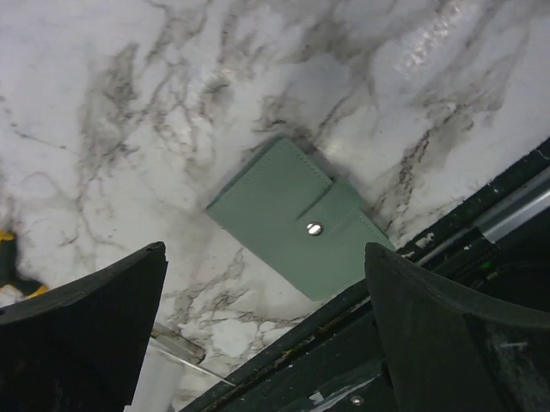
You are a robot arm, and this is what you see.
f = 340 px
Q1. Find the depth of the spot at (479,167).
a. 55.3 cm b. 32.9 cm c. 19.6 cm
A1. c

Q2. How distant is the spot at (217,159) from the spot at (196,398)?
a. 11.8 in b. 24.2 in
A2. a

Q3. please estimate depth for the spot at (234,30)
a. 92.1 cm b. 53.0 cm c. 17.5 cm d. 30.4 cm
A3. c

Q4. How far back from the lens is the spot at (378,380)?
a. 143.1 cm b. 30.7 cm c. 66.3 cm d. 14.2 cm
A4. b

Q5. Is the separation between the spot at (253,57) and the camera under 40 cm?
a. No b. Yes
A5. b

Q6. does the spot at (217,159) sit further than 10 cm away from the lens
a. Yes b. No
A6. a

